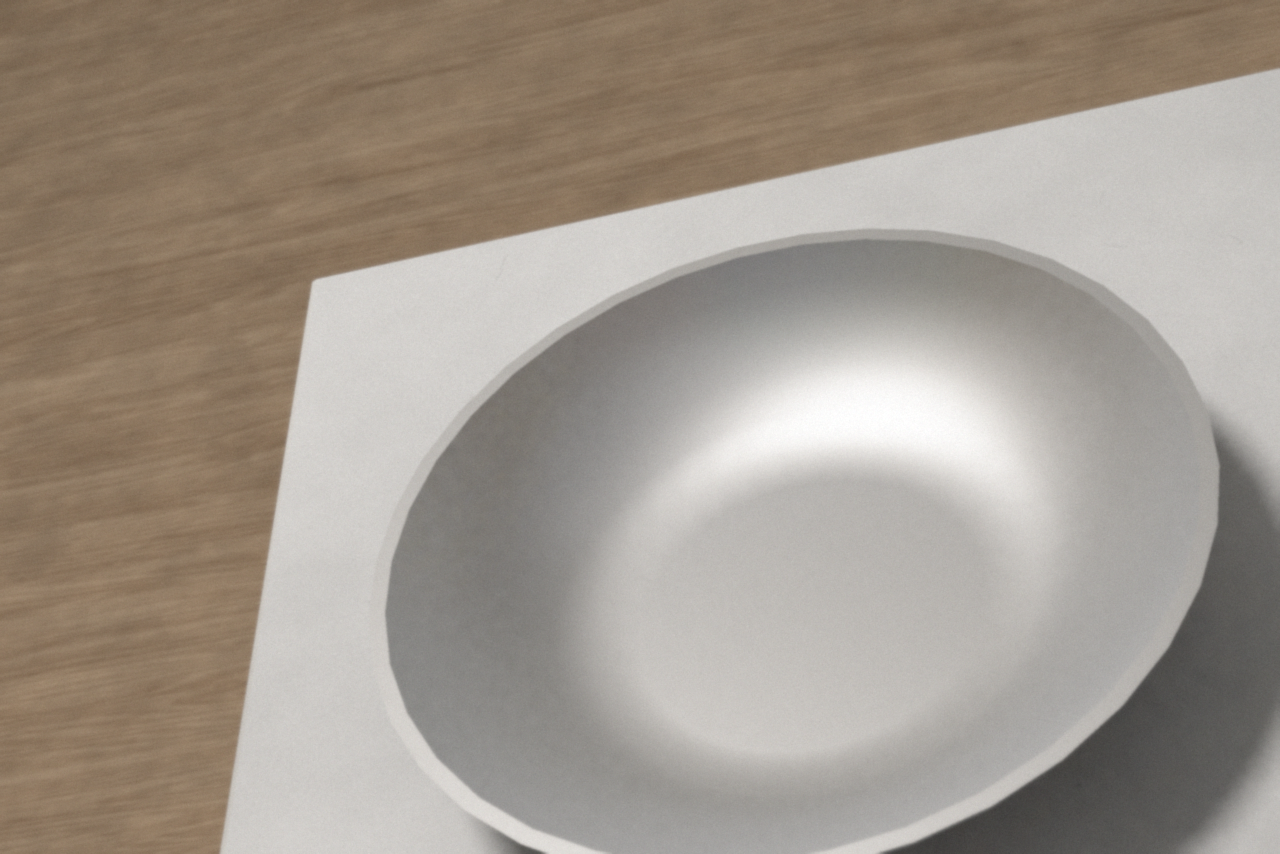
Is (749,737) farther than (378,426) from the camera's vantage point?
No

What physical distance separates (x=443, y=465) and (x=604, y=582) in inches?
1.43

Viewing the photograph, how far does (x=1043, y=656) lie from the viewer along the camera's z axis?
396 millimetres

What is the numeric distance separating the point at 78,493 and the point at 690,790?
1.641 metres

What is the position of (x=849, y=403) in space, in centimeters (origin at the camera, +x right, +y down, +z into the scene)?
(3.9, -0.4, 45.0)

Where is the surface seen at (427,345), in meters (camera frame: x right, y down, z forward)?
(-0.045, -0.017, 0.509)

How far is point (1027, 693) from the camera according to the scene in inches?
15.39

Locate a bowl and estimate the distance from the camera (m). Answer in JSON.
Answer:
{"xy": [795, 550], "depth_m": 0.431}

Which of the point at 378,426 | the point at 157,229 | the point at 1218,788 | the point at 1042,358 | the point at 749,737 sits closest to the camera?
the point at 1218,788

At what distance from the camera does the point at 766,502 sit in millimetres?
442

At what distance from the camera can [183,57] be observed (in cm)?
241.6

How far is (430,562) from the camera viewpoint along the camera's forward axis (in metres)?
0.429

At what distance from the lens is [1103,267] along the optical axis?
18.41 inches

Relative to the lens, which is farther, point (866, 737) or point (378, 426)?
point (378, 426)

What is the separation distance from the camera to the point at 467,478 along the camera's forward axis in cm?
44.1

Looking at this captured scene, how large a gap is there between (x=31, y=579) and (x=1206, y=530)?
5.383 ft

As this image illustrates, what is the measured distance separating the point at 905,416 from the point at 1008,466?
2.4 centimetres

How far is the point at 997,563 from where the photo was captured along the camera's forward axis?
16.38 inches
